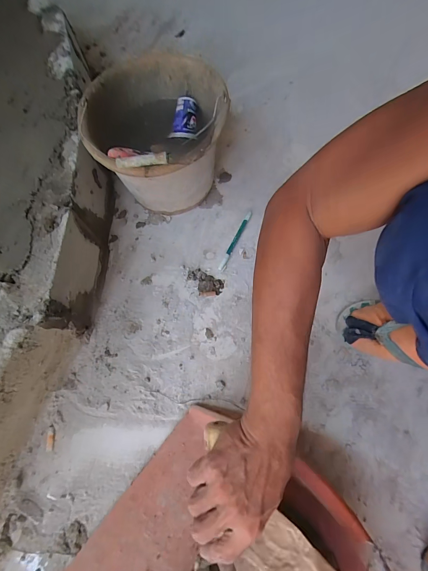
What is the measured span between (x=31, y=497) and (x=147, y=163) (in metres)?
0.548

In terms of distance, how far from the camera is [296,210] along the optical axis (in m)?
0.297

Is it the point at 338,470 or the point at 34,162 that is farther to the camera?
the point at 34,162

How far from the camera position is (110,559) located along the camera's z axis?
439 mm

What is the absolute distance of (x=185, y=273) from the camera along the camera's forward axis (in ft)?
2.000

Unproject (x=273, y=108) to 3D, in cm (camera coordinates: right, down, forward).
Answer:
(15.4, -45.9, 78.1)

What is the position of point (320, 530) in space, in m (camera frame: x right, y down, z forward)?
(0.148, 0.338, 0.415)

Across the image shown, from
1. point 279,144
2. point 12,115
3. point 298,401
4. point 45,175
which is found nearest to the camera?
point 298,401

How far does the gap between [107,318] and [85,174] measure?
27.9 cm

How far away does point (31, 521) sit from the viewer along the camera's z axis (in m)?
0.464

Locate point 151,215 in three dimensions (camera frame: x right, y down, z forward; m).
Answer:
(-0.139, -0.156, 0.667)

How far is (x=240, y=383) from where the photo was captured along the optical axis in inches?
20.77

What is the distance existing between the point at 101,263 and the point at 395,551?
26.47 inches

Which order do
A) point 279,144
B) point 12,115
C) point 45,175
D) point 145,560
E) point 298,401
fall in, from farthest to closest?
point 279,144
point 12,115
point 45,175
point 145,560
point 298,401

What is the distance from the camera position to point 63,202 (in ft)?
1.659

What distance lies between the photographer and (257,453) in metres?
0.315

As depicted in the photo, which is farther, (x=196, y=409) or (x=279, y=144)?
(x=279, y=144)

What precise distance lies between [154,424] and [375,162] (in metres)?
0.488

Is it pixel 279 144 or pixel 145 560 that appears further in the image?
pixel 279 144

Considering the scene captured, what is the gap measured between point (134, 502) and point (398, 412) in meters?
0.446

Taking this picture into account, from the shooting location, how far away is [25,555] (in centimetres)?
44.9

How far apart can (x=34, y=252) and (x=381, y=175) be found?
473mm

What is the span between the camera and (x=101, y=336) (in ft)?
1.858
